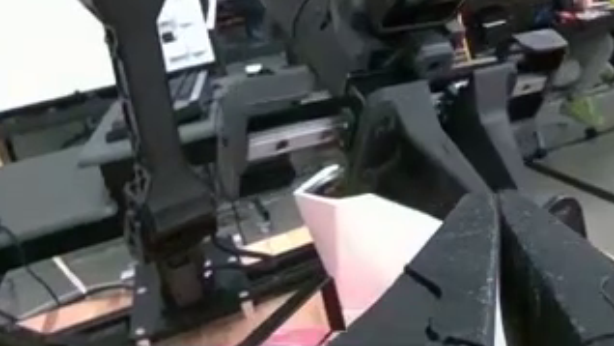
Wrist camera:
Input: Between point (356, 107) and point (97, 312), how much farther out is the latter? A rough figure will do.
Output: The range offset of point (97, 312) beyond point (356, 107) is 0.6 metres.
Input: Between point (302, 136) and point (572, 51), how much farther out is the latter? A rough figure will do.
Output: The range offset of point (572, 51) beyond point (302, 136) is 3.0 metres.
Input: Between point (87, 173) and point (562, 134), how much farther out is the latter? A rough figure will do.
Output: The range offset of point (562, 134) beyond point (87, 173) is 2.2 metres.
